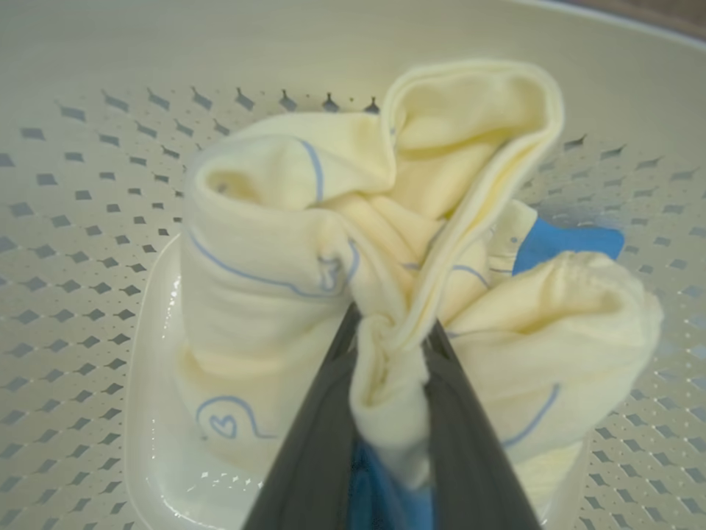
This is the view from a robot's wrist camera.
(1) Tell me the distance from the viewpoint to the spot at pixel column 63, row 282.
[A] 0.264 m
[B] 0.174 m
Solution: [B] 0.174 m
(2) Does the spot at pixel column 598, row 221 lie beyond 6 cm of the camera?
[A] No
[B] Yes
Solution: [B] Yes
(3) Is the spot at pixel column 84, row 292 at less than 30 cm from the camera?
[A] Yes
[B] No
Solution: [A] Yes
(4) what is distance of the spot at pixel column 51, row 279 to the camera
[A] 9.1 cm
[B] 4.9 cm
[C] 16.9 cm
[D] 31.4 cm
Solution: [C] 16.9 cm
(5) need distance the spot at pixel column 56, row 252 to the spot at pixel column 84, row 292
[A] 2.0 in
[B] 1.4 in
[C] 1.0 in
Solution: [C] 1.0 in
